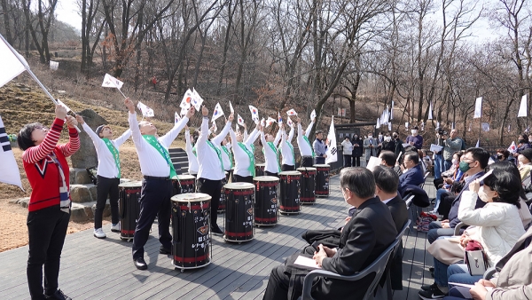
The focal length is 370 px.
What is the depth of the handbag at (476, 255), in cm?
322.5
